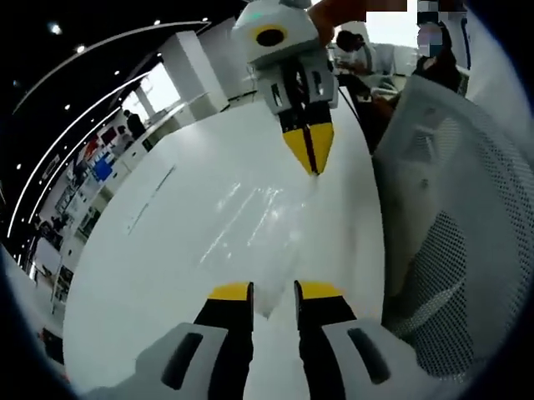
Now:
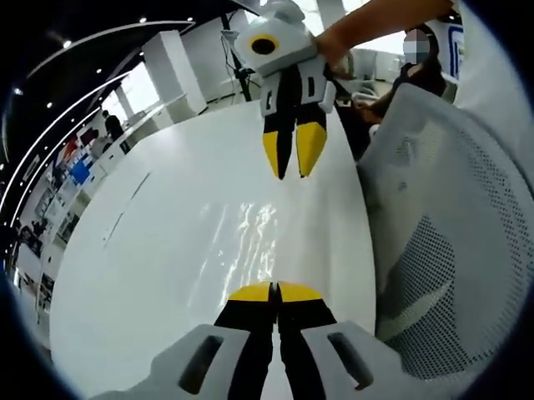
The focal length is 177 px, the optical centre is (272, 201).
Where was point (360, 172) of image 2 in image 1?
[375, 168]
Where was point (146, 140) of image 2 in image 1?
[168, 137]
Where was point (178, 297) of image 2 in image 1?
[193, 287]
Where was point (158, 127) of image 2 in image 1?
[180, 124]
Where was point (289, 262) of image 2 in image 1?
[302, 256]
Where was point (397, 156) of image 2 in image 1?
[412, 151]
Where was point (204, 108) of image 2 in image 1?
[226, 106]
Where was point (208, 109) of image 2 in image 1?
[229, 106]
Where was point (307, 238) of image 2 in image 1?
[321, 233]
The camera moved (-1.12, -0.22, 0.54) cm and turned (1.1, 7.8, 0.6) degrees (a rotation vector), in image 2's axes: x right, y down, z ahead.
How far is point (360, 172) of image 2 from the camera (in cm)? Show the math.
Same point in image 1: (375, 168)
Lens distortion: too large to triangulate
Depth by eye ~ 27.9 cm
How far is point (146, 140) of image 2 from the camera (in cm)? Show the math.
Same point in image 1: (168, 137)
Lens distortion: too large to triangulate
Depth by eye ~ 85.4 cm
